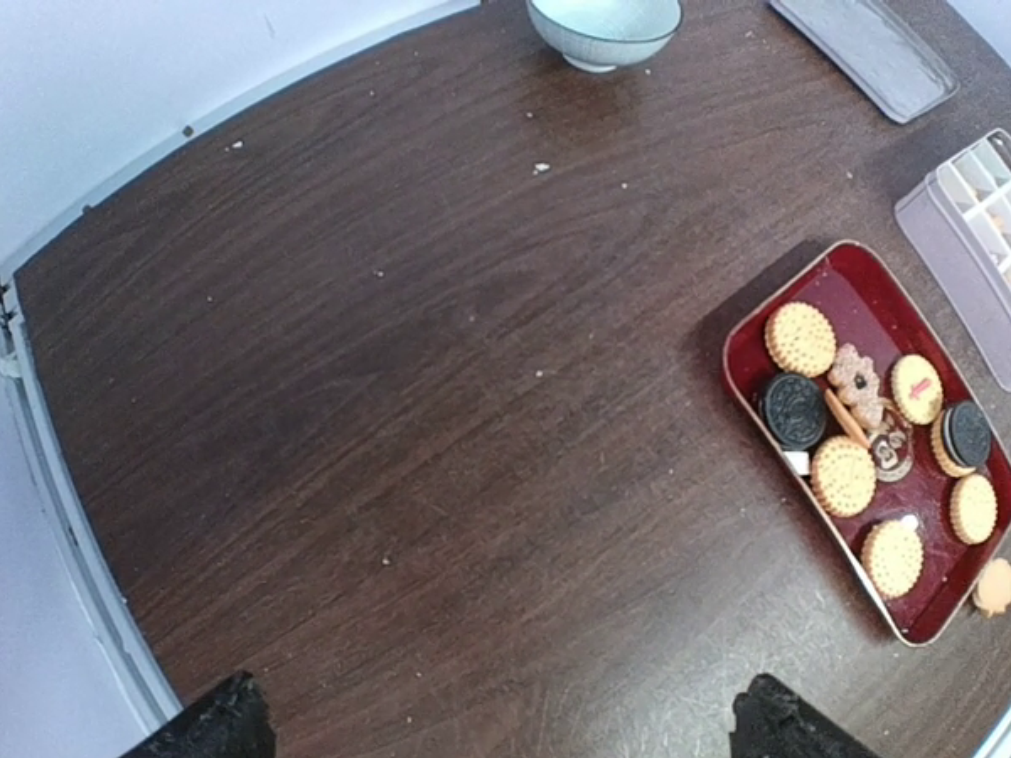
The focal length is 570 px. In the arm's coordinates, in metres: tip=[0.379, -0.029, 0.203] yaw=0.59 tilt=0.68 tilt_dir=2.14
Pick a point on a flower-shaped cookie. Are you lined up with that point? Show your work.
Flower-shaped cookie: at (855, 378)
Spot straight below the gripper: (494, 618)
Error right in the image ≈ 0.226 m
Error up in the image ≈ 0.133 m
Image right, in the arm's axes = (cos(yaw), sin(yaw)) = (cos(0.59), sin(0.59)) = (0.831, 0.556)
Image up, in the arm's axes = (-sin(yaw), cos(yaw)) = (-0.556, 0.831)
Move = error right × image right + error up × image up = 0.226 × (0.831, 0.556) + 0.133 × (-0.556, 0.831) = (0.114, 0.236) m
New position = tip + move = (0.379, -0.029) + (0.114, 0.236) = (0.493, 0.207) m
Length of the move = √(0.114² + 0.236²) = 0.262 m
Lined up (within 0.02 m)? 0.262 ≥ 0.02, so no
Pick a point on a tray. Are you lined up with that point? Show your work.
Tray: at (846, 282)
Spot straight below the gripper: (494, 618)
Error right in the image ≈ 0.241 m
Error up in the image ≈ 0.206 m
Image right, in the arm's axes = (cos(yaw), sin(yaw)) = (cos(0.59), sin(0.59)) = (0.831, 0.556)
Image up, in the arm's axes = (-sin(yaw), cos(yaw)) = (-0.556, 0.831)
Move = error right × image right + error up × image up = 0.241 × (0.831, 0.556) + 0.206 × (-0.556, 0.831) = (0.086, 0.305) m
New position = tip + move = (0.379, -0.029) + (0.086, 0.305) = (0.465, 0.276) m
Length of the move = √(0.086² + 0.305²) = 0.317 m
Lined up (within 0.02 m)? 0.317 ≥ 0.02, so no
